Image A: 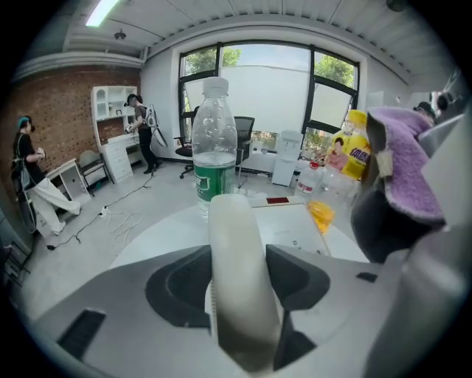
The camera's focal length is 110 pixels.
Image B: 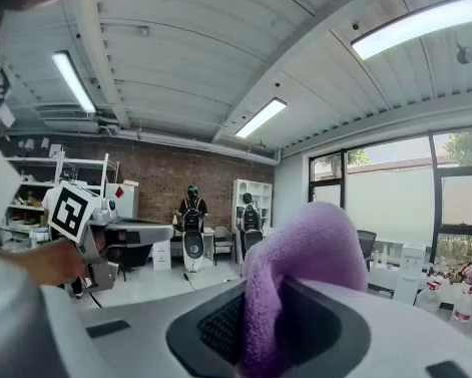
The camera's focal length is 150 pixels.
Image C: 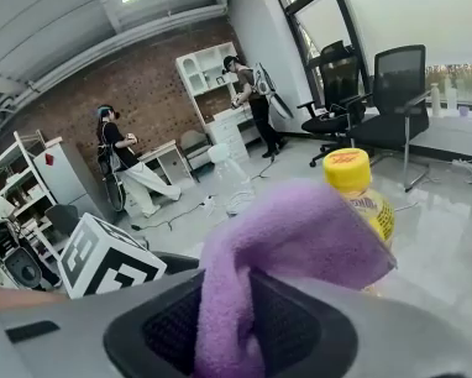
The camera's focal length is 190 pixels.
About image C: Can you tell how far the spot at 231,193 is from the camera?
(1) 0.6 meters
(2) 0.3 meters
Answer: (2) 0.3 meters
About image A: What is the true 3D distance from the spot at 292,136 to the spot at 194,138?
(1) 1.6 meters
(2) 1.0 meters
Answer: (1) 1.6 meters
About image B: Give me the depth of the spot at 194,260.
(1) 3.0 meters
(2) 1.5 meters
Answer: (1) 3.0 meters
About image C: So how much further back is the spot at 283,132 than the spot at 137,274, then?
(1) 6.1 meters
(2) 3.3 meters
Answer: (2) 3.3 meters
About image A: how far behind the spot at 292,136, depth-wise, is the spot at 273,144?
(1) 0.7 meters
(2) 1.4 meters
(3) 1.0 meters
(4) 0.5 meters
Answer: (1) 0.7 meters
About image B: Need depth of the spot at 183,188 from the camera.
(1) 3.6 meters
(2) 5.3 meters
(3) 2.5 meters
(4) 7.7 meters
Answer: (1) 3.6 meters
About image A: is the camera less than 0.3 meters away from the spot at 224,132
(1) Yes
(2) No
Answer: (1) Yes
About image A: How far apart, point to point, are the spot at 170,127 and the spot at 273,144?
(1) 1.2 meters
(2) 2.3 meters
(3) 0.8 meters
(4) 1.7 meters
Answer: (2) 2.3 meters
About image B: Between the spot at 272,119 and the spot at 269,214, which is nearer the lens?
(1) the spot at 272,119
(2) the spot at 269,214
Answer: (1) the spot at 272,119
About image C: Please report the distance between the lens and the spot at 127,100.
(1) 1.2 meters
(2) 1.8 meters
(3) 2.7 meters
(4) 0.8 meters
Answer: (3) 2.7 meters
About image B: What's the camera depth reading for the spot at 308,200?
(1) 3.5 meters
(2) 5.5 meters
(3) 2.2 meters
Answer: (1) 3.5 meters
